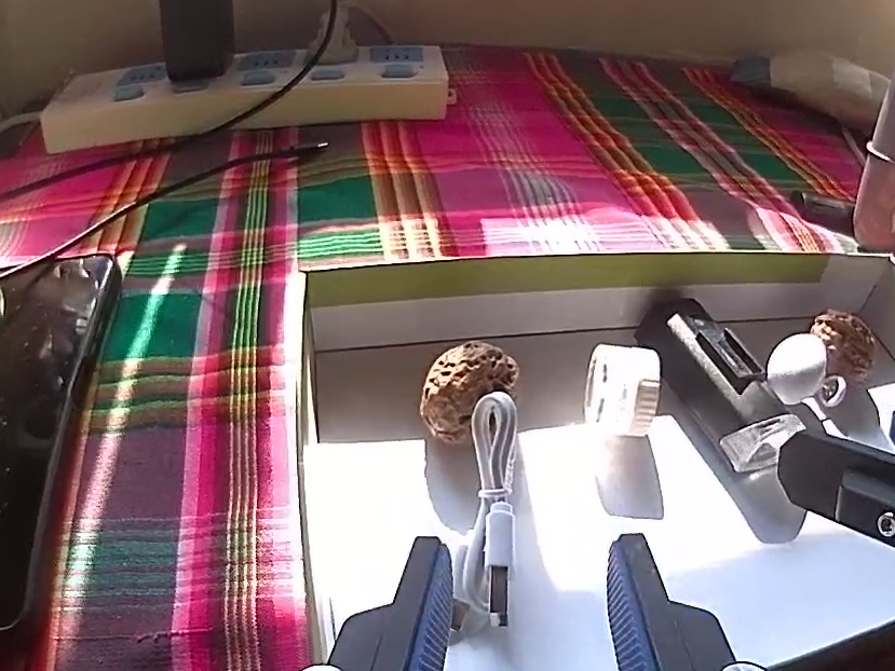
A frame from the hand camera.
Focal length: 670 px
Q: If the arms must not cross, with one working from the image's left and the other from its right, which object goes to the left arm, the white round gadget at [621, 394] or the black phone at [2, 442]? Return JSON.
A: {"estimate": "the black phone"}
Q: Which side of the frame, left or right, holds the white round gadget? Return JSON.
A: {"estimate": "right"}
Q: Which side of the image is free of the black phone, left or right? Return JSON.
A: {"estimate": "right"}
